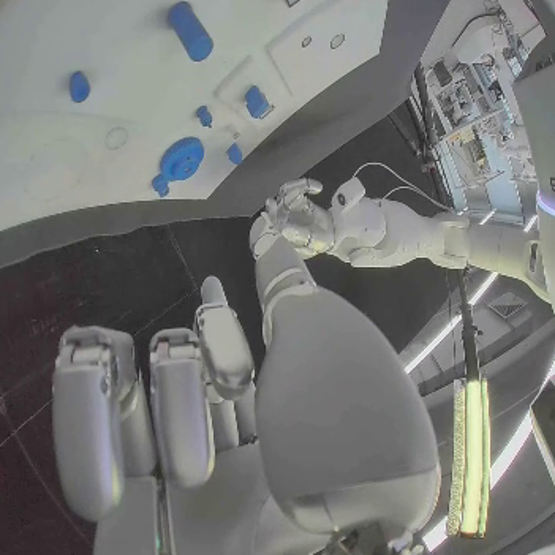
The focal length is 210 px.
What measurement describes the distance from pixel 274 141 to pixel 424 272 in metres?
1.246

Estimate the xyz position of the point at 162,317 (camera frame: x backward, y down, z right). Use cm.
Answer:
(-76.9, 11.5, -46.0)

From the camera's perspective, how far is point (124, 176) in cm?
20.7

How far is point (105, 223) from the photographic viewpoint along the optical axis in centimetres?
24.5

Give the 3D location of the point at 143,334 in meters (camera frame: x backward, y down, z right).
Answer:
(-0.684, 0.155, -0.499)

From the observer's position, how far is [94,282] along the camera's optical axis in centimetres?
58.1

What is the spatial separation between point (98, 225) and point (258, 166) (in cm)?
33.9

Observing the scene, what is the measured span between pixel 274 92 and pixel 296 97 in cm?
5.8

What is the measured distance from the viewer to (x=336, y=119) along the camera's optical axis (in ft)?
1.479

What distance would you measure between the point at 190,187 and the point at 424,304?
1.447 metres

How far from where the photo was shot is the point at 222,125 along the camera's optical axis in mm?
264

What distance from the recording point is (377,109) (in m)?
0.508

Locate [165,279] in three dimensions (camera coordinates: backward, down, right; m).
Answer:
(-0.830, -0.005, -0.473)

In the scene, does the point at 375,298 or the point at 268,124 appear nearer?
the point at 268,124

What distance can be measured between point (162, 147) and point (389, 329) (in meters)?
1.336

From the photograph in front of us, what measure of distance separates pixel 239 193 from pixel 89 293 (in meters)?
0.575

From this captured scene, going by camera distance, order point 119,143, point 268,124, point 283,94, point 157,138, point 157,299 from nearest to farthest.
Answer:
point 119,143 < point 157,138 < point 283,94 < point 268,124 < point 157,299

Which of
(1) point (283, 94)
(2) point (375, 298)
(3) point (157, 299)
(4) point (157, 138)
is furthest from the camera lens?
(2) point (375, 298)

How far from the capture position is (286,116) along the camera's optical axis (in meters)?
0.332

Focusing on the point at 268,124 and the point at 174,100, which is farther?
the point at 268,124

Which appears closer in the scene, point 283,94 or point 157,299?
point 283,94

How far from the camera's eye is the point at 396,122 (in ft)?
2.012

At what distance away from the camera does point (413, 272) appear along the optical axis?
1.177m
